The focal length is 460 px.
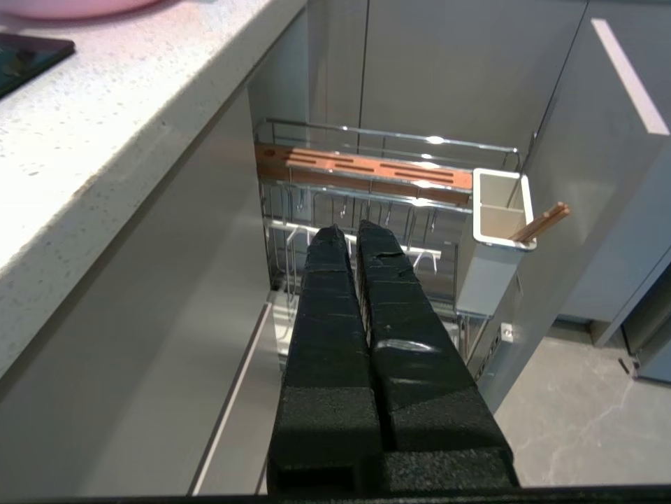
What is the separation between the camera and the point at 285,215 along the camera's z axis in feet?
2.315

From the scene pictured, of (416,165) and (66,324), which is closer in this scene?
(66,324)

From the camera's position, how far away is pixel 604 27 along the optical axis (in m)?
0.593

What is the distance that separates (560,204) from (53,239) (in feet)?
1.585

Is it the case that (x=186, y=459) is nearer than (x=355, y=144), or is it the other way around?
(x=186, y=459)

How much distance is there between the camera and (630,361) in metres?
1.059

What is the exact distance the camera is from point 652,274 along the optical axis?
939 millimetres

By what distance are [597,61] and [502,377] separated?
0.445 meters

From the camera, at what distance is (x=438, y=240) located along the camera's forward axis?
72.3cm

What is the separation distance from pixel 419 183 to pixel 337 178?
117 mm

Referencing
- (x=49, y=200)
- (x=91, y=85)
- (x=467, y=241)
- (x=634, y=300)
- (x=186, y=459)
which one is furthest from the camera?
(x=634, y=300)

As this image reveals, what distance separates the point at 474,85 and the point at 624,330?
746 mm

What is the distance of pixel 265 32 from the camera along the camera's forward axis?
0.401m

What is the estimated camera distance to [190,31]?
0.338 metres

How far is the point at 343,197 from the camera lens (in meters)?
0.697

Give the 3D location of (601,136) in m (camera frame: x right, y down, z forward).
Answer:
(0.284, -0.124, 0.509)

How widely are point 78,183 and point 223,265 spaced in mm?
265

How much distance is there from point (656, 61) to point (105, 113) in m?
0.756

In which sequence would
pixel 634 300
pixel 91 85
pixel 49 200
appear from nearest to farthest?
pixel 49 200
pixel 91 85
pixel 634 300

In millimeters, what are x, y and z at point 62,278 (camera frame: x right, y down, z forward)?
(-124, 12, 199)

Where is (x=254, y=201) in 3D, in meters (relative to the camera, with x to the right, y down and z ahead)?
(-0.096, -0.058, 0.524)

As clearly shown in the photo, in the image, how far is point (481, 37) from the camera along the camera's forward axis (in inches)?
27.62

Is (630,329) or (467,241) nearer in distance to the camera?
(467,241)
